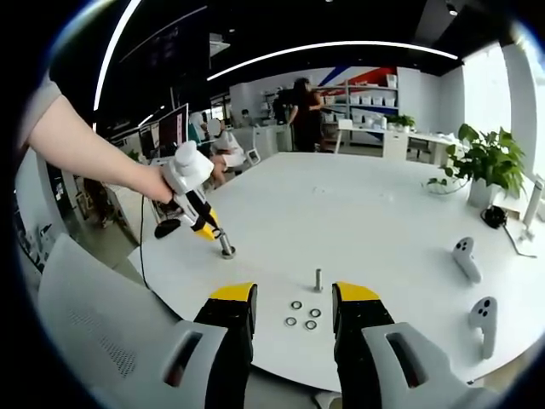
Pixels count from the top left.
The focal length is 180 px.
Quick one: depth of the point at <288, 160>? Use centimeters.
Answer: 110.1 centimetres.
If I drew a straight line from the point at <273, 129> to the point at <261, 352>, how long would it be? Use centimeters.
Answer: 404.1 centimetres.
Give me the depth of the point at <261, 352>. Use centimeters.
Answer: 20.7 centimetres.
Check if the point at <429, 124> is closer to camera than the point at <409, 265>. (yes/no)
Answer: No.
